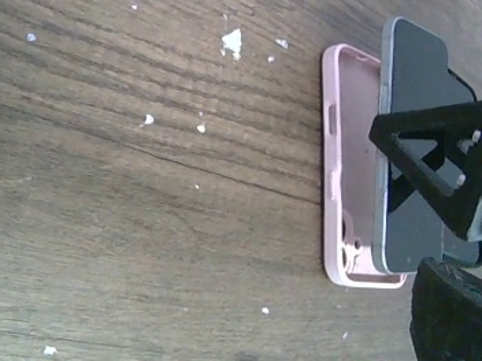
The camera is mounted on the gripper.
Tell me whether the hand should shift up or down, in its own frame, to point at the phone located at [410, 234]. down
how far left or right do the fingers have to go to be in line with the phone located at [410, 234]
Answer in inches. right: 5.6
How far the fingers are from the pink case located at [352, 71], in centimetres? 31.1
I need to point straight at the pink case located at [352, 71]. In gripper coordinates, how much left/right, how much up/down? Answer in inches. right: 5.2, down: 2.6
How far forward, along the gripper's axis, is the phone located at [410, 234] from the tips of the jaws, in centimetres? 17.4
